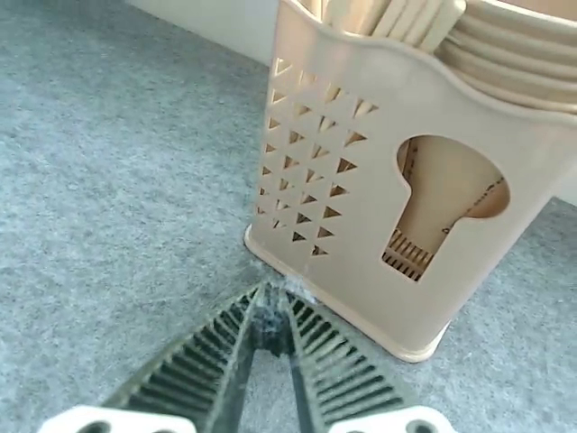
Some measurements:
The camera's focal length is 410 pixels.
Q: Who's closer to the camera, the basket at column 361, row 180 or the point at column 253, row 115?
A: basket at column 361, row 180
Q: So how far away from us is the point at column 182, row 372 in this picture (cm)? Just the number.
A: 8.9
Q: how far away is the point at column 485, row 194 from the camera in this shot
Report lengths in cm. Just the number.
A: 16.7
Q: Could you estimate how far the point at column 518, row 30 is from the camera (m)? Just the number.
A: 0.129
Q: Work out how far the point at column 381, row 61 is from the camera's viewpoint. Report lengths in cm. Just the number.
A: 16.2
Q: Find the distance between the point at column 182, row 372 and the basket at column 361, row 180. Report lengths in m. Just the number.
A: 0.132
